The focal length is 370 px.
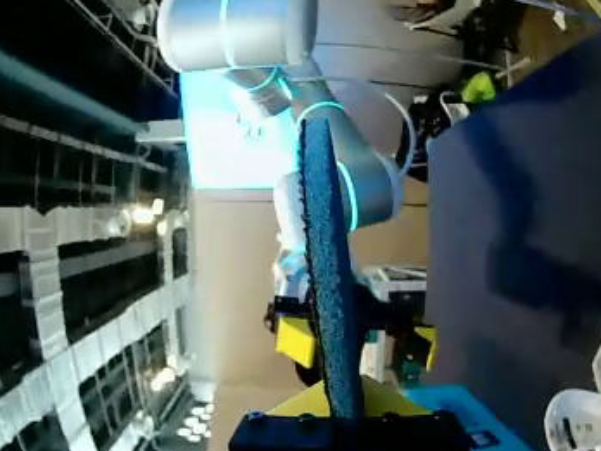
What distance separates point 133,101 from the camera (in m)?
5.733

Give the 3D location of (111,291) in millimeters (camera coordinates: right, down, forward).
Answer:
(-3177, 1042, 5444)

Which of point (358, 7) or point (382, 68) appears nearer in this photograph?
point (358, 7)

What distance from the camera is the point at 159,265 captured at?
6870 millimetres

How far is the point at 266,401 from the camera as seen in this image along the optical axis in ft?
8.311

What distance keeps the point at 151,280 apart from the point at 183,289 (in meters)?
0.804

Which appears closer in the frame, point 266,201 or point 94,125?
point 266,201

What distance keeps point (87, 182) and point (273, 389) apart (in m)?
4.332

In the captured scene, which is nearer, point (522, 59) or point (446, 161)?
point (446, 161)

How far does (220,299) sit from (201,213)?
2.090 ft

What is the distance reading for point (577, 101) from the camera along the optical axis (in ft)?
1.256

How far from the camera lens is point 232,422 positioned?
2.414m

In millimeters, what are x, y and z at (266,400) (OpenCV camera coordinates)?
(-288, 1307, 2541)

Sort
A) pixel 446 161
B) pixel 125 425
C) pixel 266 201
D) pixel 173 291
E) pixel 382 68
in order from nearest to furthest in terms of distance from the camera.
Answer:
pixel 446 161
pixel 382 68
pixel 266 201
pixel 125 425
pixel 173 291

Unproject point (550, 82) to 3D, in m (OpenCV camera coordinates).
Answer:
(0.383, -0.234, 0.446)

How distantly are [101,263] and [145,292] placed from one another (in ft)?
4.714

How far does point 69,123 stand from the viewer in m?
4.429

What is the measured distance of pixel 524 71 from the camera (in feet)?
5.182

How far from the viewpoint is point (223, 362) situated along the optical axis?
2651 millimetres

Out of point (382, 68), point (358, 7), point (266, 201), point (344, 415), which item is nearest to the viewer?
point (344, 415)

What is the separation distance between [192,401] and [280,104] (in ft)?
25.137

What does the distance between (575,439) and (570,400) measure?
39 millimetres

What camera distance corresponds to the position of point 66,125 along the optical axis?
4363 millimetres
